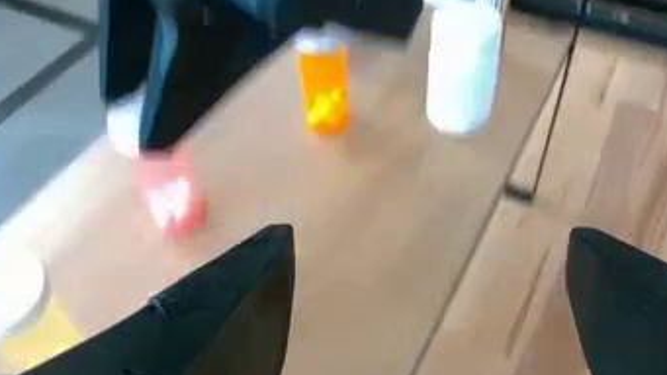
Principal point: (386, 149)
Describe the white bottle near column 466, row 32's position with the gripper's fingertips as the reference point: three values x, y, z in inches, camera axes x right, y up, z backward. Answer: (1.1, 2.8, -7.0)
